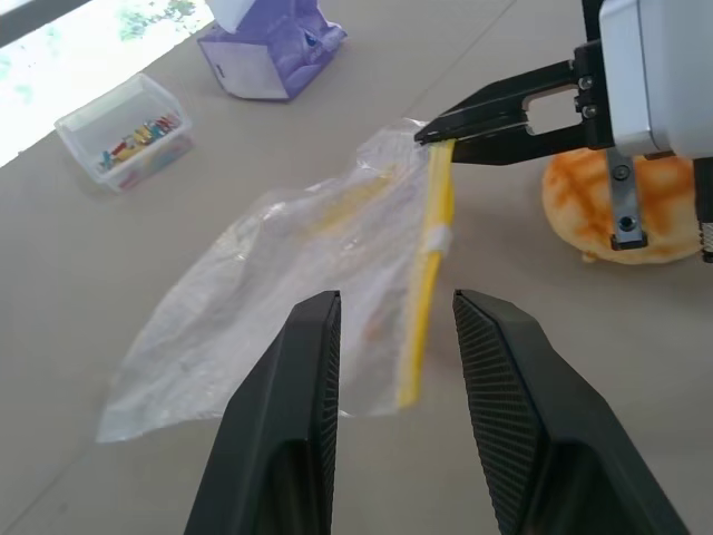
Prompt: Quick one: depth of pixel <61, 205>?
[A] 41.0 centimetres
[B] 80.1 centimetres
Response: [A] 41.0 centimetres

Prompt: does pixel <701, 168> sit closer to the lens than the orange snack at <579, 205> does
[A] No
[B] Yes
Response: [B] Yes

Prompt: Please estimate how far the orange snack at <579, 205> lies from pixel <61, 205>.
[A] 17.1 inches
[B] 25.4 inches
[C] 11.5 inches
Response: [A] 17.1 inches

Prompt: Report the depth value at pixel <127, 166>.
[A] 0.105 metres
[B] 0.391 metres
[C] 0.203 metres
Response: [B] 0.391 metres

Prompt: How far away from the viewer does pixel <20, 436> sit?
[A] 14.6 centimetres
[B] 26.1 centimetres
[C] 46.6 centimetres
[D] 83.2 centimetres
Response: [B] 26.1 centimetres

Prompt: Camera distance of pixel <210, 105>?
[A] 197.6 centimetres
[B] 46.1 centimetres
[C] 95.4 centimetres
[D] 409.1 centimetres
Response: [B] 46.1 centimetres

